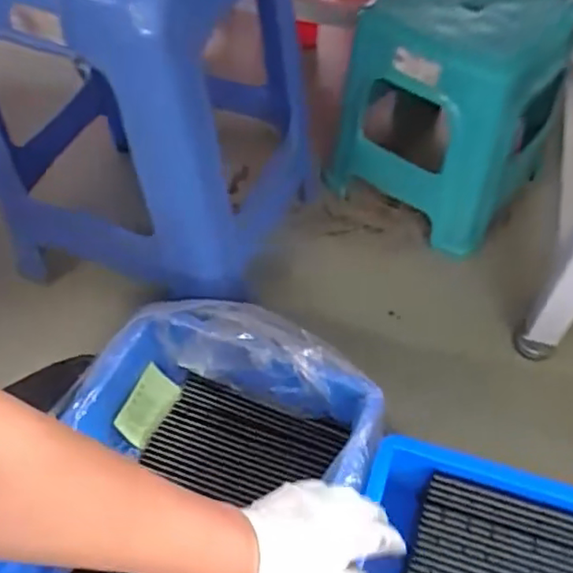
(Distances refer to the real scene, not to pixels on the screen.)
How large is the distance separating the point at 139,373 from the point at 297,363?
20.7 cm

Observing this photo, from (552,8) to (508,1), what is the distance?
0.058 m

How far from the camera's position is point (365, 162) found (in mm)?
894

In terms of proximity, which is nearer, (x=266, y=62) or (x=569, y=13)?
(x=569, y=13)

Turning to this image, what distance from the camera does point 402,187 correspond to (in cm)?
89.5

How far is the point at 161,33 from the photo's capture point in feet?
1.922

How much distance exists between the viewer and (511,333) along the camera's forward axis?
81.9cm

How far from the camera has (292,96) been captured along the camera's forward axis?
930 mm

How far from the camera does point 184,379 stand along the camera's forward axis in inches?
30.90

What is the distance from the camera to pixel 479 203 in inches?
34.17

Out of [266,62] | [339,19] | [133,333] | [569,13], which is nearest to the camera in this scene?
[133,333]

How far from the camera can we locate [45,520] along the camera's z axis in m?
0.296

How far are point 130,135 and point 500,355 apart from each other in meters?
0.535

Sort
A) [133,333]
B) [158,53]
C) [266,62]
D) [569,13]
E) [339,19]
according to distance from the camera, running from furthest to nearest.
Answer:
[339,19] > [266,62] > [569,13] > [133,333] > [158,53]

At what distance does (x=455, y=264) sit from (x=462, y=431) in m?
0.245

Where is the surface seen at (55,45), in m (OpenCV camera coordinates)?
(-0.213, -0.219, 0.608)

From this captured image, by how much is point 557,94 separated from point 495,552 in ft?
2.012

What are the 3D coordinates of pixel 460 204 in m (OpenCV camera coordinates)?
(0.245, -0.112, 0.874)

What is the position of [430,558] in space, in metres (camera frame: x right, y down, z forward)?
(0.147, 0.276, 0.589)

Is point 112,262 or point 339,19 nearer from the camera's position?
point 112,262

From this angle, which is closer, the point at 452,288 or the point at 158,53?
the point at 158,53

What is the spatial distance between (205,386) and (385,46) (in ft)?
1.580

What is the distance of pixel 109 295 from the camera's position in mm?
834
